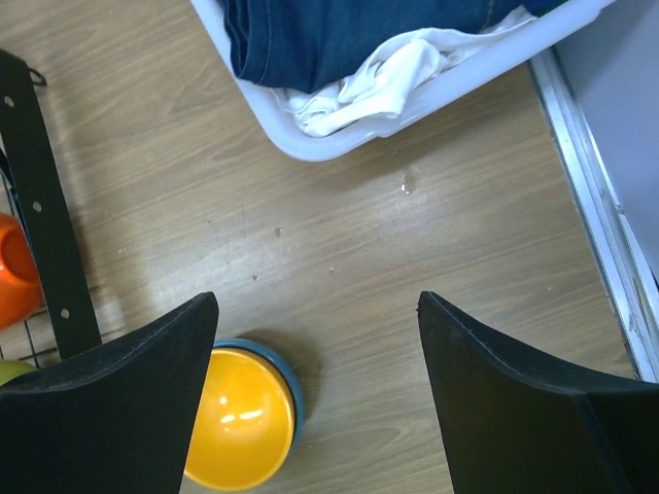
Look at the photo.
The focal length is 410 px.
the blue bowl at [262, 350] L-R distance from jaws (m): 0.051 to the left
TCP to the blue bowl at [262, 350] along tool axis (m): 0.068
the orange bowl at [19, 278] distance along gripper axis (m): 0.110
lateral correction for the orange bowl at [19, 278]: left
